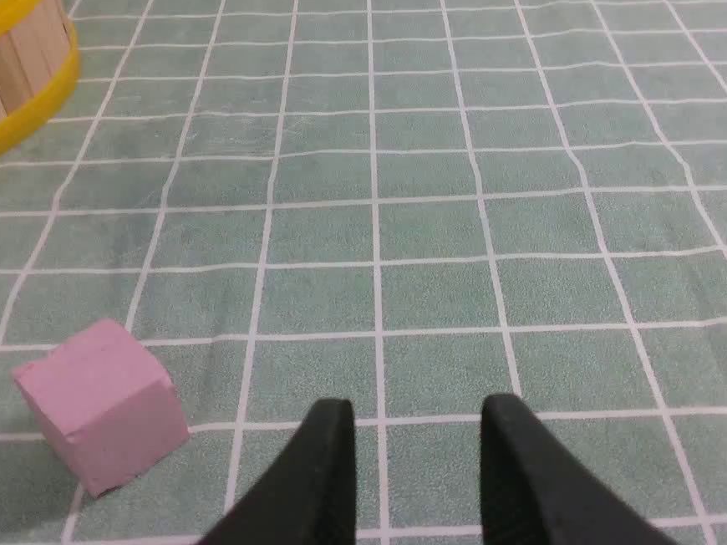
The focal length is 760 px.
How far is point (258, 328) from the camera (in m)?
0.26
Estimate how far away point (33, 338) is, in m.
0.26
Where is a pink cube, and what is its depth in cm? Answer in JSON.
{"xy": [95, 387], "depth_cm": 19.7}
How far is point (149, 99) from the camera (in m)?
0.37
